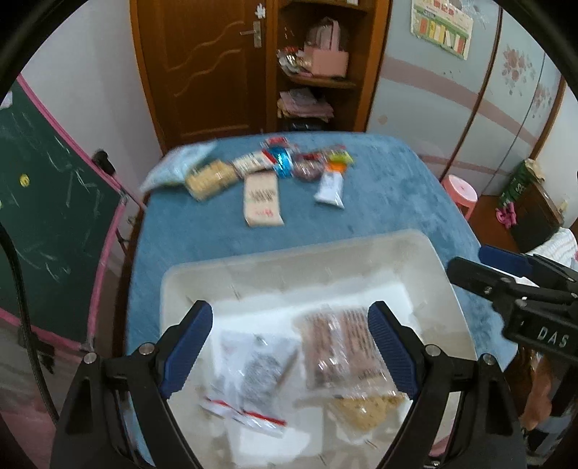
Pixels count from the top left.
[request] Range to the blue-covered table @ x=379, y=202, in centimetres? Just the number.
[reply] 39
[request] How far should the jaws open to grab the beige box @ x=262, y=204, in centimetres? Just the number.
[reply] 6
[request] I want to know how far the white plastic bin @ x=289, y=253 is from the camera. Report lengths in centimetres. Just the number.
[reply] 24
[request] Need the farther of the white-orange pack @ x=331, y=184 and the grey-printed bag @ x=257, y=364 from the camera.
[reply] white-orange pack
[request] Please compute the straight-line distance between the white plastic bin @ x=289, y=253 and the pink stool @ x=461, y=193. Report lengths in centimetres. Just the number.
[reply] 136
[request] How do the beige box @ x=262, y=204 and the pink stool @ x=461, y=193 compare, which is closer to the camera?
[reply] beige box
